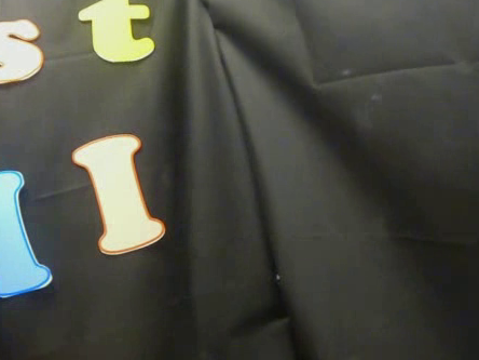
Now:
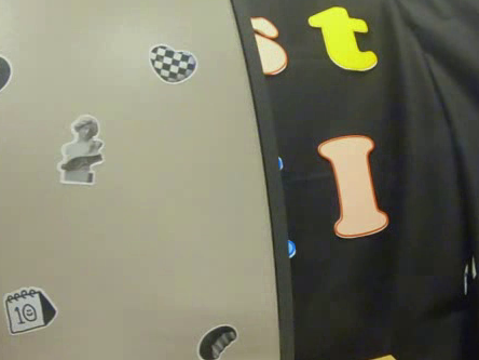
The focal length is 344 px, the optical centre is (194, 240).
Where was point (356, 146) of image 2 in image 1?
[118, 147]
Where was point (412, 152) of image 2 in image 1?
[196, 145]
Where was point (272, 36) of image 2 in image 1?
[30, 38]
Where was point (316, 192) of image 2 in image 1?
[72, 207]
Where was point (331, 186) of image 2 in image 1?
[90, 197]
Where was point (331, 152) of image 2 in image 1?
[87, 159]
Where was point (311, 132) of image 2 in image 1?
[64, 139]
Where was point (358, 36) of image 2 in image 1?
[136, 23]
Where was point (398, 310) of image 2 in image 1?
[202, 325]
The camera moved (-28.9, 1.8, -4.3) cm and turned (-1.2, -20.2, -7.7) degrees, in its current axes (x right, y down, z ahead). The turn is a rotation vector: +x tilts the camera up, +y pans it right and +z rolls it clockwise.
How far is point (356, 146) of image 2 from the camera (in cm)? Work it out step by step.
In image 1: (118, 147)
Lens distortion: too large to triangulate
Depth: about 79.0 cm
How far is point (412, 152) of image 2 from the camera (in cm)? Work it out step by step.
In image 1: (196, 145)
Lens distortion: too large to triangulate
Depth: about 77.7 cm
